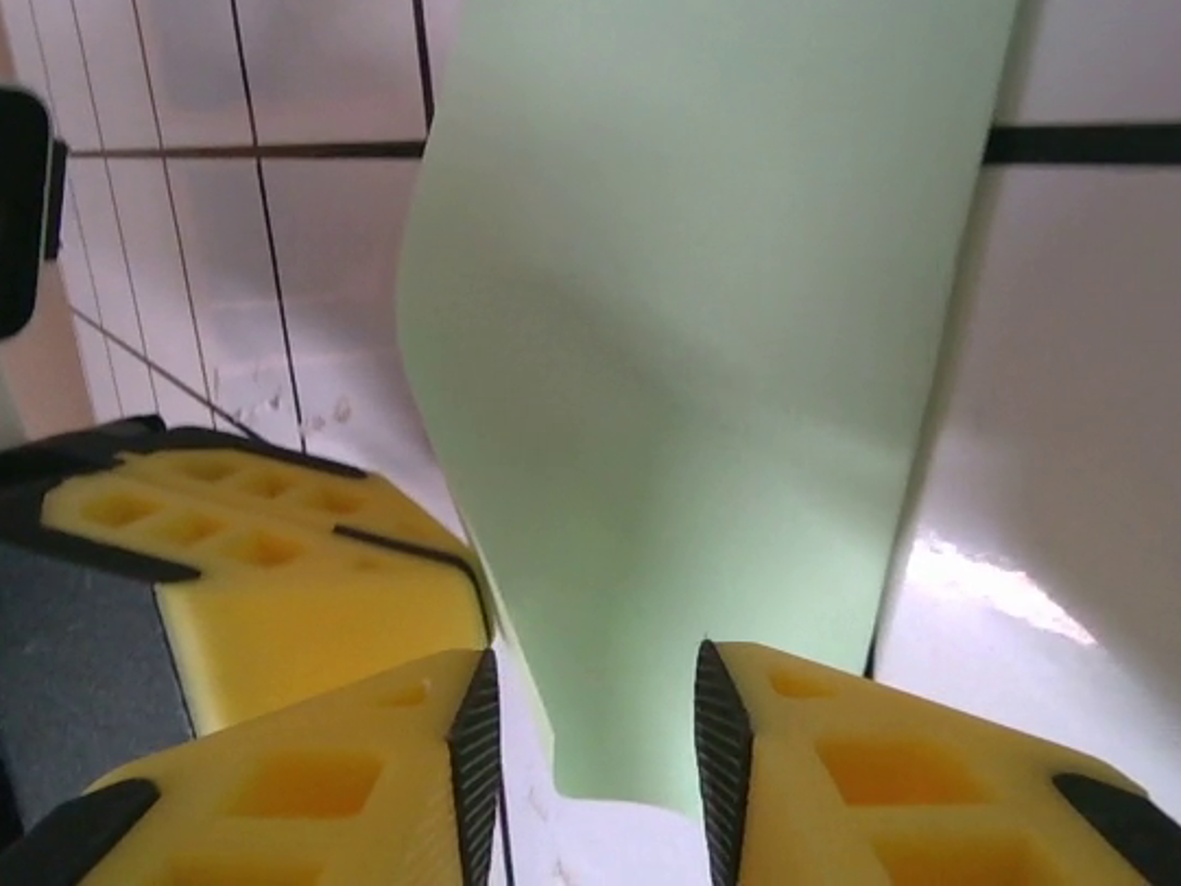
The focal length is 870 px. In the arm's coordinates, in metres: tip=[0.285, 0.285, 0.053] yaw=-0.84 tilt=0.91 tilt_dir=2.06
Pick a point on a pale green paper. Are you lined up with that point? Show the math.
Pale green paper: at (684, 230)
Going straight down, the gripper lands at: (830, 569)
Gap right in the picture ≈ -0.026 m
Gap up in the picture ≈ 0.044 m
Picture right, in the arm's axes = (cos(yaw), sin(yaw)) = (cos(-0.84), sin(-0.84)) = (0.667, -0.745)
Picture up, in the arm's axes = (-sin(yaw), cos(yaw)) = (0.745, 0.667)
Move = gap right · picture right + gap up · picture up = -0.026 · (0.667, -0.745) + 0.044 · (0.745, 0.667) = (0.015, 0.049) m
Target = tip + move = (0.285, 0.285) + (0.015, 0.049) = (0.300, 0.334) m
Length of the move = √(0.015² + 0.049²) = 0.051 m
Lined up (within 0.02 m)? 0.051 ≥ 0.02, so no
